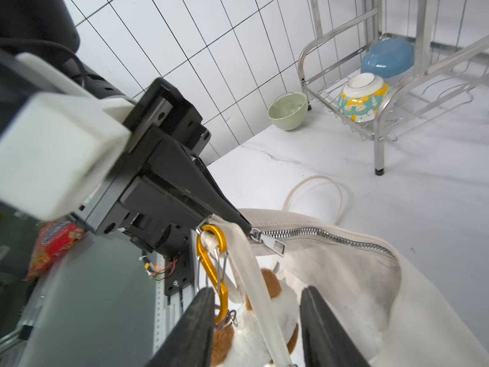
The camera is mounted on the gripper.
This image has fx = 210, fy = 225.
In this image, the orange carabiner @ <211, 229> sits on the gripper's left.
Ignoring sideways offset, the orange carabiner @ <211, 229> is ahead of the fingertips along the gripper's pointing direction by 3.9 cm.
